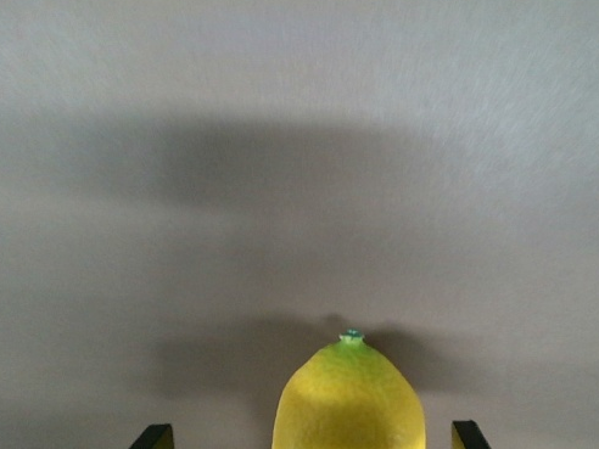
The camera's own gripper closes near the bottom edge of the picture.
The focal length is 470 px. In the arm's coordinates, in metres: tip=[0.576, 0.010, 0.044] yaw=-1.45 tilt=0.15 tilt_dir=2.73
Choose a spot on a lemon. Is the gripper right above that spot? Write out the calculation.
Lemon: pixel (348, 439)
Spot straight below the gripper: (314, 427)
Error right in the picture ≈ 0.013 m
Error up in the picture ≈ 0.005 m, after correcting for the viewing angle (in raw pixels, the point is below the landing spot)
Picture right, in the arm's axes = (cos(yaw), sin(yaw)) = (cos(-1.45), sin(-1.45)) = (0.121, -0.993)
Picture up, in the arm's axes = (-sin(yaw), cos(yaw)) = (0.993, 0.121)
Move = error right × picture right + error up × picture up = 0.013 × (0.121, -0.993) + 0.005 × (0.993, 0.121) = (0.007, -0.012) m
Target = tip + move = (0.576, 0.010) + (0.007, -0.012) = (0.583, -0.002) m
Length of the move = √(0.007² + (-0.012)²) = 0.014 m
Lined up (within 0.02 m)? 0.014 < 0.02, so yes
